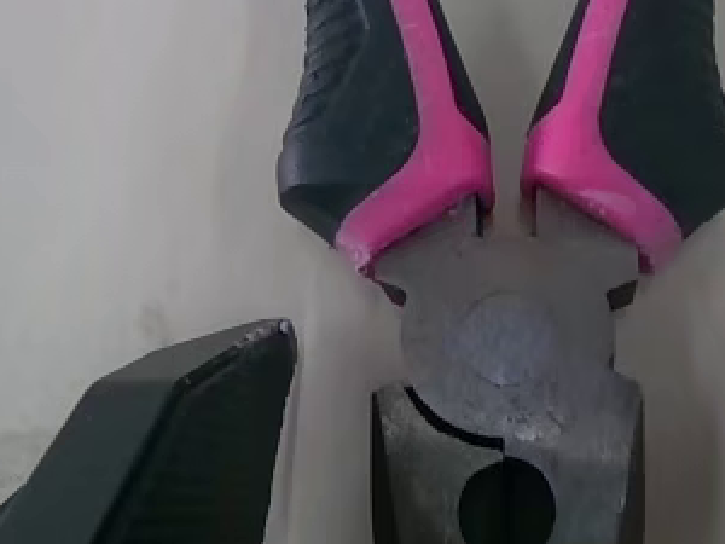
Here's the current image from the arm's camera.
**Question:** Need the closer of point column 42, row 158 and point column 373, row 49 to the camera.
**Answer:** Point column 373, row 49.

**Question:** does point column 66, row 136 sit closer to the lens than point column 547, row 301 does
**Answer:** No.

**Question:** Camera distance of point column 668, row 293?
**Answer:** 10 centimetres.

